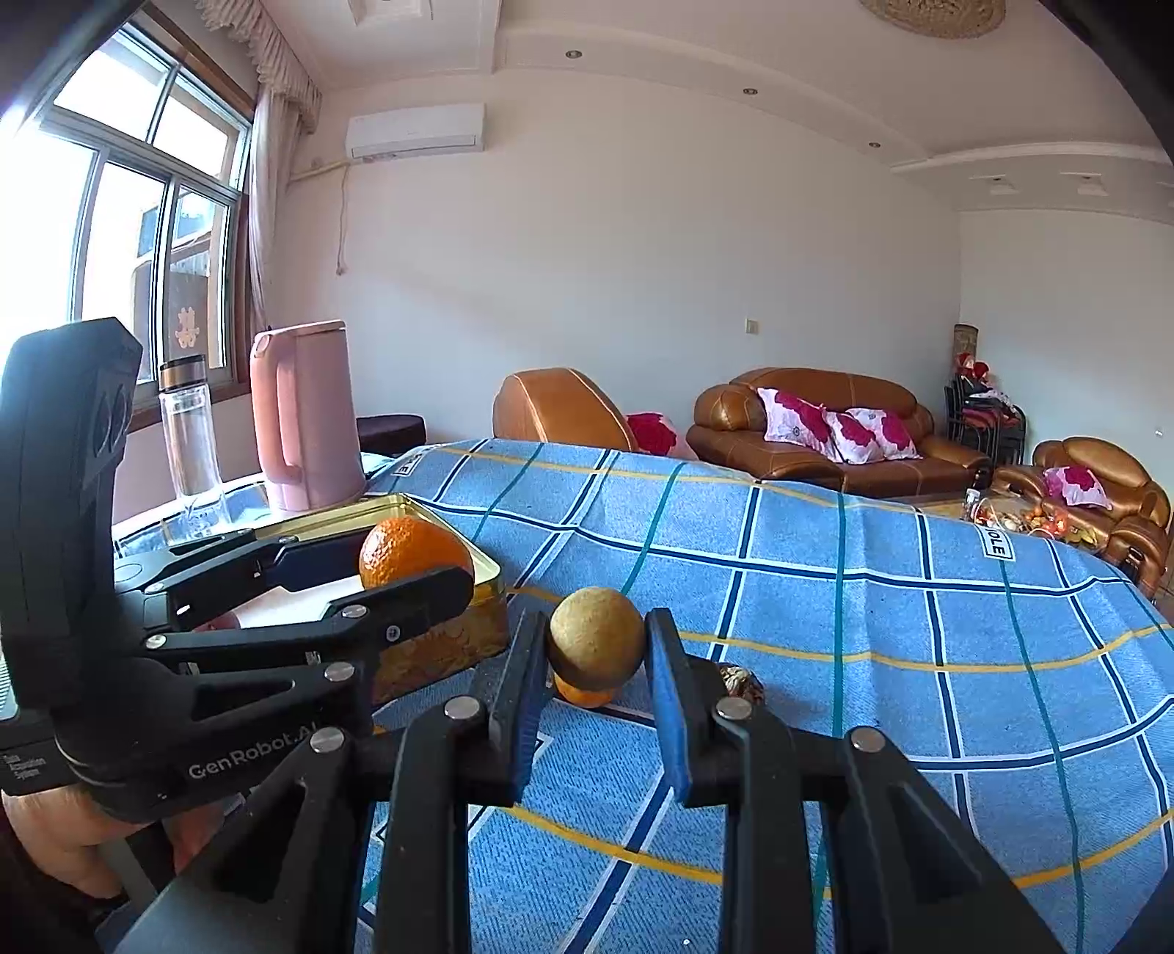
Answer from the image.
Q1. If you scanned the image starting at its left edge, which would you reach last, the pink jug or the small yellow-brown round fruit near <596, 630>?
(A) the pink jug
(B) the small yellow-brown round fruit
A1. (B) the small yellow-brown round fruit

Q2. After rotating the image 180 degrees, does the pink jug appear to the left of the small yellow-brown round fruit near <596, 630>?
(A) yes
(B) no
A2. (B) no

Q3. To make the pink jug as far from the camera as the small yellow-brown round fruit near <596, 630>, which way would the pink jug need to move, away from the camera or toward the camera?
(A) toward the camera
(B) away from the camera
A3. (A) toward the camera

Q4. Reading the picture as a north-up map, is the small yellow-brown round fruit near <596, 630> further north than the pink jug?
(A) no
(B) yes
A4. (A) no

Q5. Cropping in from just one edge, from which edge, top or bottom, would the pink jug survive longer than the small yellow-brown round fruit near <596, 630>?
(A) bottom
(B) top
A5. (A) bottom

